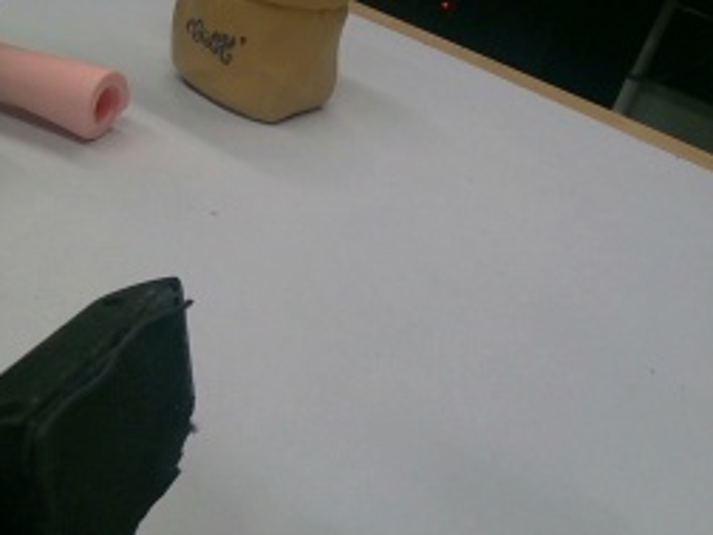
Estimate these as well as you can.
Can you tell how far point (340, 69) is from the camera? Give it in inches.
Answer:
15.3
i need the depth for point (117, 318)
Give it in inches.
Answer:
3.1
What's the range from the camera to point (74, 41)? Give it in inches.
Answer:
13.5
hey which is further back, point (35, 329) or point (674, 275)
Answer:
point (674, 275)
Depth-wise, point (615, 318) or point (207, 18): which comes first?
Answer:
point (615, 318)
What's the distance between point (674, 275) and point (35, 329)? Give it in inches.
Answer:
10.0
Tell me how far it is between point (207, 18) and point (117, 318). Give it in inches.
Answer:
9.7
